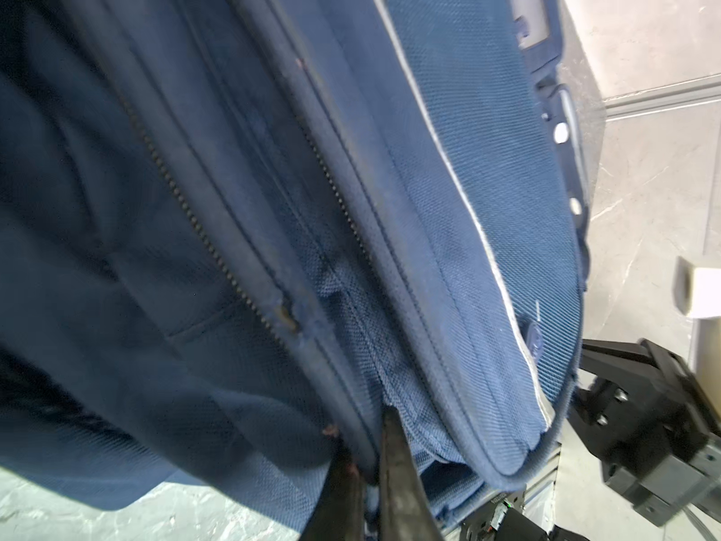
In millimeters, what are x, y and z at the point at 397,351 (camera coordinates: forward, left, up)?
(92, -11, -23)

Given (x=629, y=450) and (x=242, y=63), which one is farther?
(x=629, y=450)

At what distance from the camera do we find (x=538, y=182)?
0.151 m

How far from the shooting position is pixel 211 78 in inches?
2.52

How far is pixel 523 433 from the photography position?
118 millimetres

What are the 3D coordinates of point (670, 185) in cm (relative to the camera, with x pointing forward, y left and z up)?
(59.7, -64.8, 16.6)

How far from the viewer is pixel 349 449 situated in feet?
0.258

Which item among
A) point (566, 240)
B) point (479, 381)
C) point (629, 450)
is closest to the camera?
point (479, 381)

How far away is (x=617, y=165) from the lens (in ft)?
2.183

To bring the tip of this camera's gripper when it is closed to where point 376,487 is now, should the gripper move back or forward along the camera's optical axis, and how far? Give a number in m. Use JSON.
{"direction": "back", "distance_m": 0.020}

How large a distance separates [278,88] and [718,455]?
26.5cm

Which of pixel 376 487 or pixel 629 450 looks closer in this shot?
pixel 376 487

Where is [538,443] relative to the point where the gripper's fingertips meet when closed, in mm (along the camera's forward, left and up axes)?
(31, -72, -20)

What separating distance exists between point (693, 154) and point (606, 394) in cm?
70.2

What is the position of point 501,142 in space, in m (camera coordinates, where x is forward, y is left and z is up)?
(0.139, -0.067, 0.057)

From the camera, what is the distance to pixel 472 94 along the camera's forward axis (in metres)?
0.126

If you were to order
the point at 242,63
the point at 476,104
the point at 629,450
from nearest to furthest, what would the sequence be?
1. the point at 242,63
2. the point at 476,104
3. the point at 629,450

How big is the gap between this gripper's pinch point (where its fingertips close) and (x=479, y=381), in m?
0.040

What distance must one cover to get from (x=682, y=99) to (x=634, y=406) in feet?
2.466

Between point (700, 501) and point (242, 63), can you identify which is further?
point (700, 501)

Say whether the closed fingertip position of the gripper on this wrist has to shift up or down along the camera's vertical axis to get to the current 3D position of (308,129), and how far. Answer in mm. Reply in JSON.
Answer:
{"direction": "up", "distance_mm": 78}

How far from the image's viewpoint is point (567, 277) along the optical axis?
0.152 metres

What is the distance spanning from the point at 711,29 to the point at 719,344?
2.072 ft

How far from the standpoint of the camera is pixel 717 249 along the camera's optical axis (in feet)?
1.775

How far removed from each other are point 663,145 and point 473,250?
830 mm

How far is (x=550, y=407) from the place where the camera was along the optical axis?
0.431 feet
